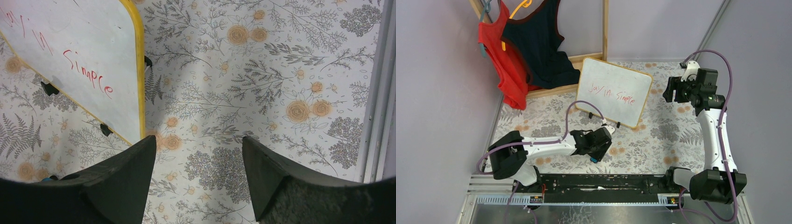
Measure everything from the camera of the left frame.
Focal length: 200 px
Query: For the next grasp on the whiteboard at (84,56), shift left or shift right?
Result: Left
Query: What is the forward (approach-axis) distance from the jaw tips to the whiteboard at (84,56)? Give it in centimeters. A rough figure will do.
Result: 13cm
